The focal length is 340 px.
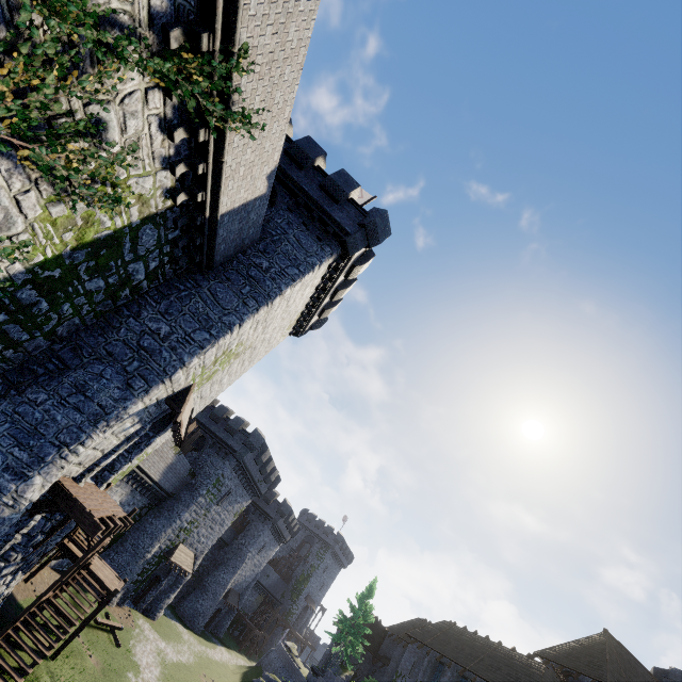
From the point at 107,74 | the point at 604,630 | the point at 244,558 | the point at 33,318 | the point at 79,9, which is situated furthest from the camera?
the point at 244,558

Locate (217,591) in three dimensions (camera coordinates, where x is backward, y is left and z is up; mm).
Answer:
(-42500, 15340, -31277)

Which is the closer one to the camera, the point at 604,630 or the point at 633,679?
the point at 633,679

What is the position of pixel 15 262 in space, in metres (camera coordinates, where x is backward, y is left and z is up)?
(-7.54, 7.19, 1.73)

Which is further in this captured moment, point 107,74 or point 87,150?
point 87,150

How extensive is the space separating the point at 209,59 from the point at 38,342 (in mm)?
8989

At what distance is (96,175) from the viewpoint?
707 cm

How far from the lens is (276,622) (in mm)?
58125

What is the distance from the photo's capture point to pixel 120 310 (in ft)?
38.5

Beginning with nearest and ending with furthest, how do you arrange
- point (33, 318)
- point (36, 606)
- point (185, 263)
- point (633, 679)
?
point (33, 318), point (185, 263), point (36, 606), point (633, 679)

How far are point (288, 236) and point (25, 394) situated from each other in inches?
435

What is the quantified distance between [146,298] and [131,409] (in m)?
3.94

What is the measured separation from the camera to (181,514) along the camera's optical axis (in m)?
30.6

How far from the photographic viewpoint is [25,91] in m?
5.45

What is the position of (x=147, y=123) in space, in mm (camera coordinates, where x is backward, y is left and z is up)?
(-7449, 4225, 4761)

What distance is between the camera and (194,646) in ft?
118

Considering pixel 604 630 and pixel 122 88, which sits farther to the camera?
pixel 604 630

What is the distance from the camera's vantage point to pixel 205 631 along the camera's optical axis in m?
44.3

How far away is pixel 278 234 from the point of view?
51.5 feet

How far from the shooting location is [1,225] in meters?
6.71

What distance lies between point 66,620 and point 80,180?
62.2 ft

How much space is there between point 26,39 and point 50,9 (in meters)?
0.72

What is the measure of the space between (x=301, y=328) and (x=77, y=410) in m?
15.4
